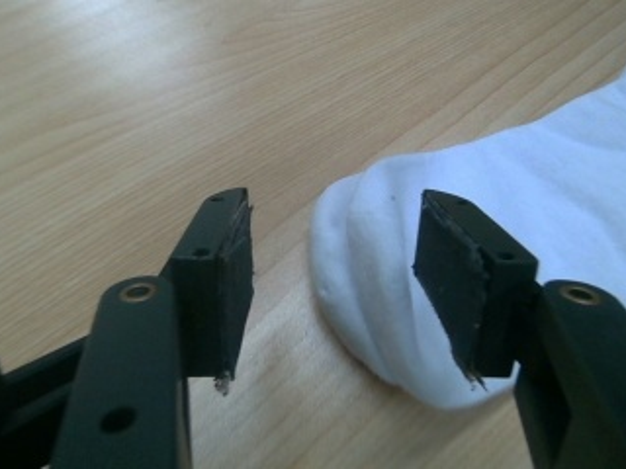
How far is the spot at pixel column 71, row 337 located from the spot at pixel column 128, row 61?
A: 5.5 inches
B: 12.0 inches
A
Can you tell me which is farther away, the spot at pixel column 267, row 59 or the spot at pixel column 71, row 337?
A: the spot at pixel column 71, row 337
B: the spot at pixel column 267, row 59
B
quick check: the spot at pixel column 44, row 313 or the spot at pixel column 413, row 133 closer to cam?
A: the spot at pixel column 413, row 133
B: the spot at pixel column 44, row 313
B
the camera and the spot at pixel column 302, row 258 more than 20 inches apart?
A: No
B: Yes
A
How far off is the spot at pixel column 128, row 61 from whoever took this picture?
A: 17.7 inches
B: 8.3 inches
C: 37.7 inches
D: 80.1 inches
B
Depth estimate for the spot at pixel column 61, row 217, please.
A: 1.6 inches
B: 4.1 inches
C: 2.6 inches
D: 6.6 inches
D
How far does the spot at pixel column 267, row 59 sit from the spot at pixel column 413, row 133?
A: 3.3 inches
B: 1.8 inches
A
